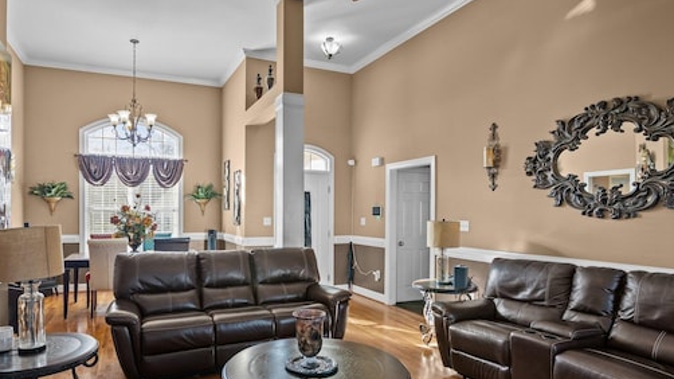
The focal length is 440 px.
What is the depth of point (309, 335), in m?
2.371
